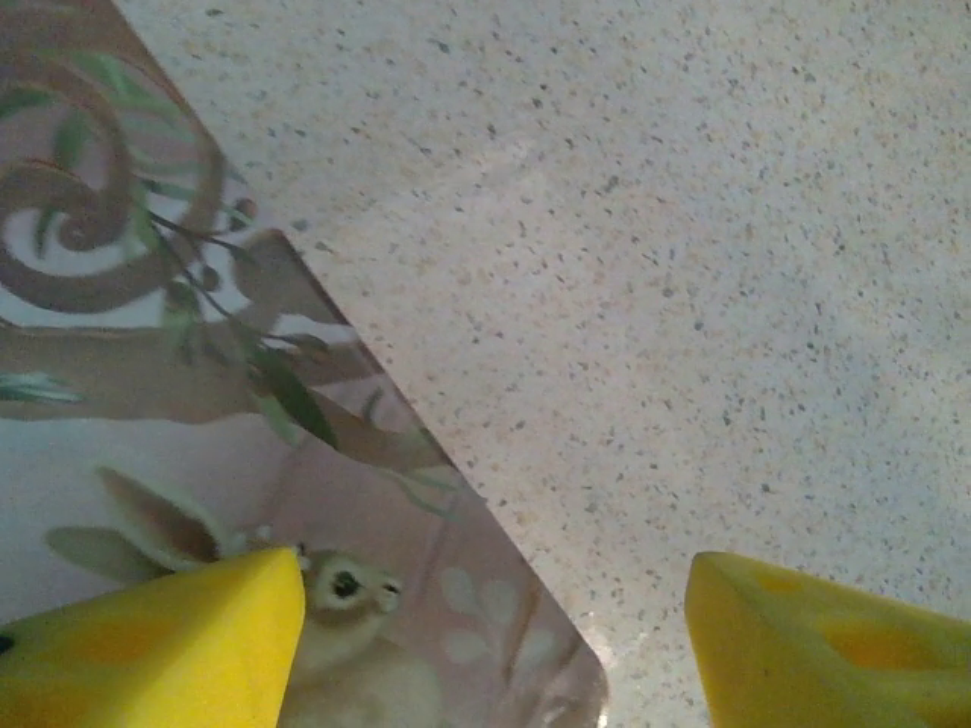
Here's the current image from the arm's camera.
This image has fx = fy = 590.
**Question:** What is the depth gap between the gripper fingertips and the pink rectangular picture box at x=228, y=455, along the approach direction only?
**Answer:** About 0.012 metres along the axis.

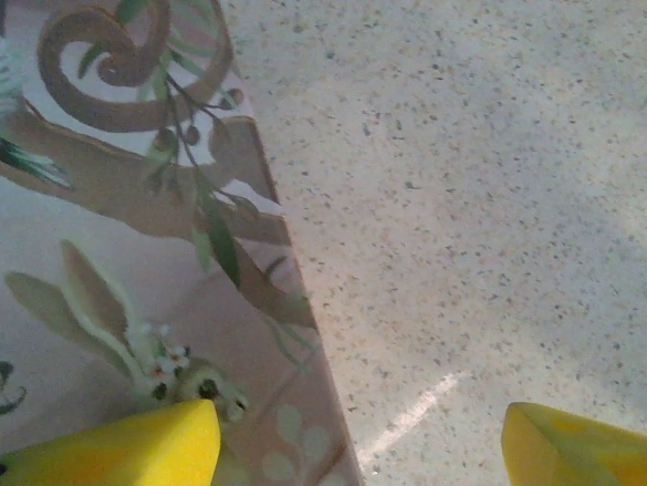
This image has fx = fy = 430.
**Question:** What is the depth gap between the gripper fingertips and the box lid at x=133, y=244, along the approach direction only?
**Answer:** About 0.017 metres along the axis.

